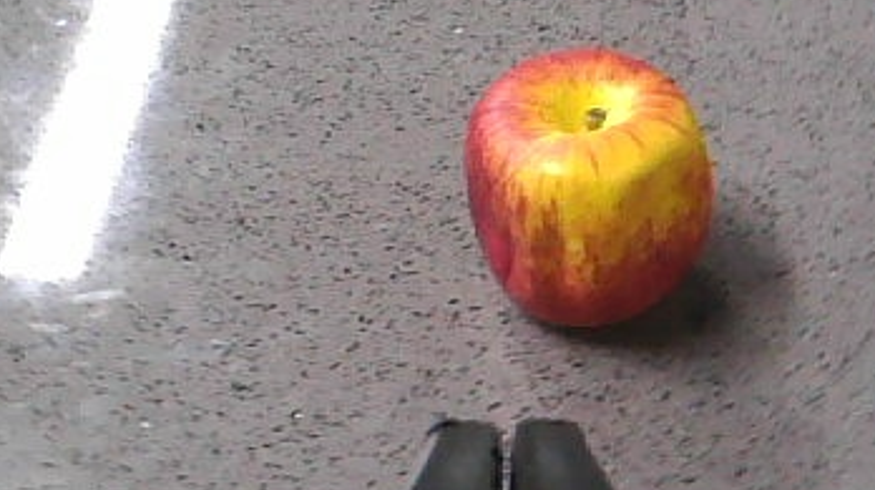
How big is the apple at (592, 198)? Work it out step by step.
Actual span ≈ 8.0 cm
Opposite edges: (568, 50), (613, 323)
Apparent span = √((613 − 568)² + (323 − 50)²) = 277 px
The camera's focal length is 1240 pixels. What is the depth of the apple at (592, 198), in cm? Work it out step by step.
Depth = focal length × actual span / apparent span = 1240 × 8.0 / 277 = 35.8 cm
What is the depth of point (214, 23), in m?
0.471
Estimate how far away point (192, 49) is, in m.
0.460
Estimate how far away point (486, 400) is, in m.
0.352
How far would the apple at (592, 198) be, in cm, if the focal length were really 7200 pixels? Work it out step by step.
Depth = focal length × actual span / apparent span = 7200 × 8.0 / 277 = 207.9 cm
